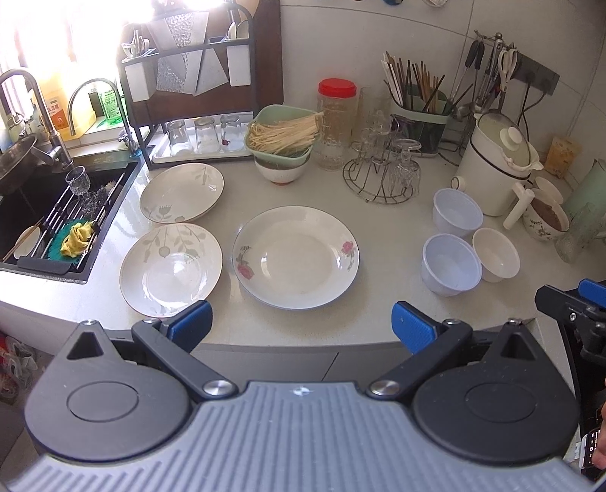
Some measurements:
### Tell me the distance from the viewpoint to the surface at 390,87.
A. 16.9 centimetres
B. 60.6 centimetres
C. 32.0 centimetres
B

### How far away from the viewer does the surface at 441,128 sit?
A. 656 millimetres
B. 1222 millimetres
A

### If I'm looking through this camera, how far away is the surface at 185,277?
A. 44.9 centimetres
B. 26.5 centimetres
A

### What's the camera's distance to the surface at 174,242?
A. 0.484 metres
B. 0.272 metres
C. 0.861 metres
A

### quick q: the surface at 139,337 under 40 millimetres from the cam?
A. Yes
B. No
B

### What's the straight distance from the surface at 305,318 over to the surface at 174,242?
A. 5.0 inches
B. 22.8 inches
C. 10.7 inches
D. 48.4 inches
C

